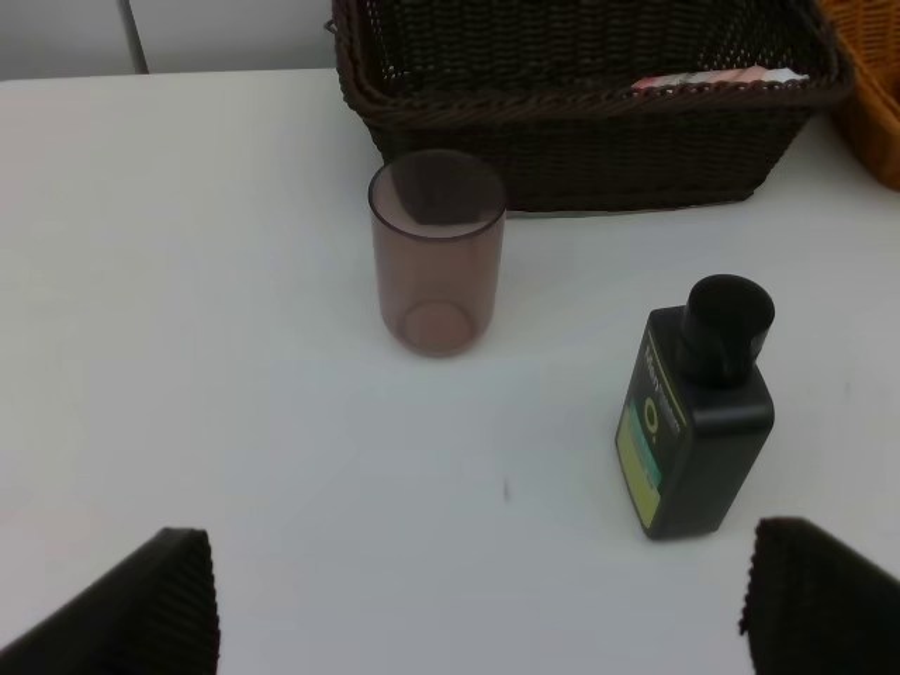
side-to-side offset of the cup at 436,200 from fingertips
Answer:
Left 12 mm
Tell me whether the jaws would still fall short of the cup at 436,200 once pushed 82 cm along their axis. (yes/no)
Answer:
No
